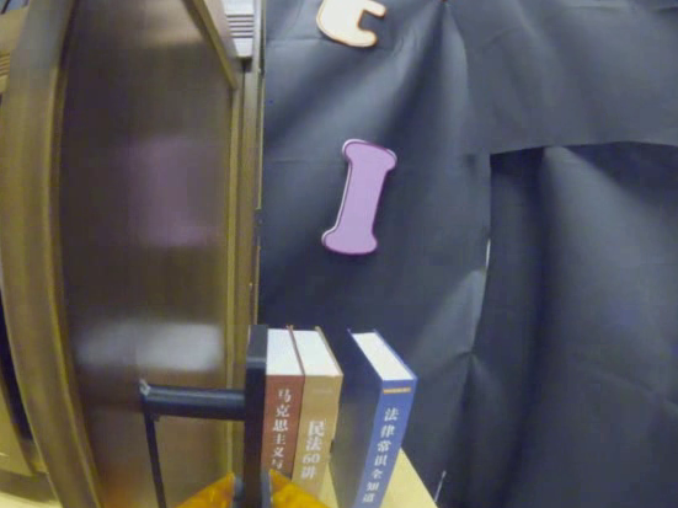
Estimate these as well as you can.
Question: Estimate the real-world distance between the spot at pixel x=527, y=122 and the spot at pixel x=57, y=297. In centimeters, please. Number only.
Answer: 91.8

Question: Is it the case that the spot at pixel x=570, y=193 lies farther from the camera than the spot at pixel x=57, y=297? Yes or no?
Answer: yes

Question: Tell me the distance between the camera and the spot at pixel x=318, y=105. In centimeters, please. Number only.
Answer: 90.1

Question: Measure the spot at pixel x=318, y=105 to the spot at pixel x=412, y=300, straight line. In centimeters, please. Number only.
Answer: 60.8

